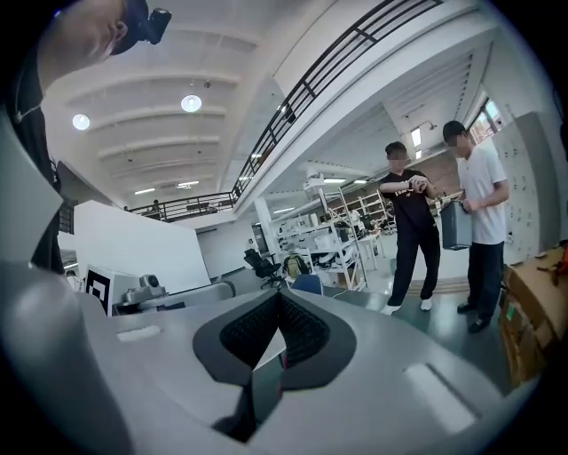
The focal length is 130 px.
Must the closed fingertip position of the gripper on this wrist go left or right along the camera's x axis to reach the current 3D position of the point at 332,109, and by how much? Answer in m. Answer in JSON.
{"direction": "right", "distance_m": 0.643}

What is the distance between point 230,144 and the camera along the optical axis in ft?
14.539

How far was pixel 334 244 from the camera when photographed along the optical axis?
6.925ft

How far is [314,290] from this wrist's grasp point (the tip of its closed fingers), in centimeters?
101.3

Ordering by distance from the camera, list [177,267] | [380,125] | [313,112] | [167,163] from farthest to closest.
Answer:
[167,163], [177,267], [380,125], [313,112]

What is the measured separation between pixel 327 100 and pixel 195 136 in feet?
18.527

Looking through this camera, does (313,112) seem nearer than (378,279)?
Yes

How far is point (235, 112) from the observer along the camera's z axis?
3522 millimetres

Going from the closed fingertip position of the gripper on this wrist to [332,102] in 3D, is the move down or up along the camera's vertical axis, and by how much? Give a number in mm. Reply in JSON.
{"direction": "up", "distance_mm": 1562}

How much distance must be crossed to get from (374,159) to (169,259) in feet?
21.212

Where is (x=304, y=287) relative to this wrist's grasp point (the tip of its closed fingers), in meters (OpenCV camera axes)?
(0.201, 0.484, 0.945)

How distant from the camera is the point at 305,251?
7.109 ft

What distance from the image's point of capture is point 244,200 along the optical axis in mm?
4249

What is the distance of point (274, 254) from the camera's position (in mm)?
3405

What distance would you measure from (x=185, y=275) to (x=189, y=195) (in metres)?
6.418

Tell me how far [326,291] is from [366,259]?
1.989 metres

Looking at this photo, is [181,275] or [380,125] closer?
[380,125]

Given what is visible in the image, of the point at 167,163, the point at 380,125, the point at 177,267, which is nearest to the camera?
the point at 380,125

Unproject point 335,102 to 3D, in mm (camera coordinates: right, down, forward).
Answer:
(661, -1488, 1269)

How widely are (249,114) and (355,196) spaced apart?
5346 millimetres

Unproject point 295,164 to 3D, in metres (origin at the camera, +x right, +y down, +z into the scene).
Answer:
(0.242, -1.045, 2.300)

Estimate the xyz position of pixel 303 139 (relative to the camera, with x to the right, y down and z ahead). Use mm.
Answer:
(338, -1268, 1829)

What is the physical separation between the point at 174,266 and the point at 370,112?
519.0 centimetres

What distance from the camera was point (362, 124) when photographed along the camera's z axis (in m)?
1.811

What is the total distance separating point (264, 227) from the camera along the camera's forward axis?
3.546m

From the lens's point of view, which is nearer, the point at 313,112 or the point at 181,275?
the point at 313,112

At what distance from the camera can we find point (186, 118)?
138.08 inches
